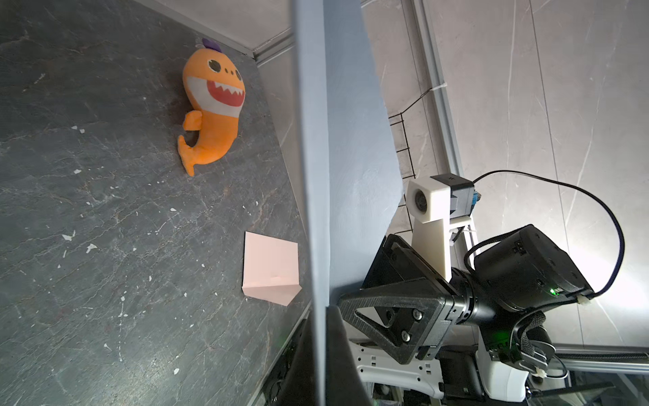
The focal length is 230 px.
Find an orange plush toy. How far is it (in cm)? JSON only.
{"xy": [213, 81], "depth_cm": 41.5}
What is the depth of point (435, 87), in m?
0.586
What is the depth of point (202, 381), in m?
0.366
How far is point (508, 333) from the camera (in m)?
0.238
